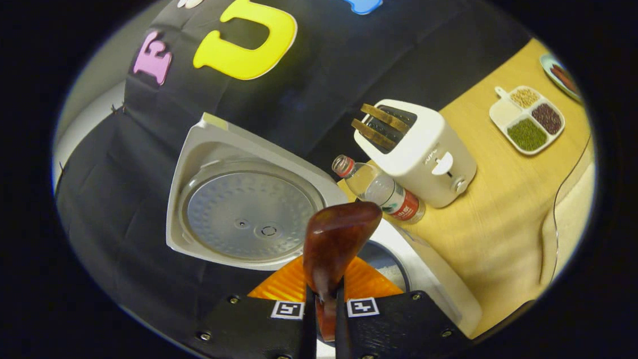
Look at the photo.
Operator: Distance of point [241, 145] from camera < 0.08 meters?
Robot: No
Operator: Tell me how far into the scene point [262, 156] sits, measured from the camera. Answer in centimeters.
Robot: 16.4 centimeters
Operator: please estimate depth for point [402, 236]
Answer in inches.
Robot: 7.2 inches
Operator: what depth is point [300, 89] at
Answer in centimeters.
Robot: 47.1 centimeters
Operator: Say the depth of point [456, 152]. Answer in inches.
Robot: 8.0 inches
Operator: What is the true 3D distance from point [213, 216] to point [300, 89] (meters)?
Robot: 0.454 meters
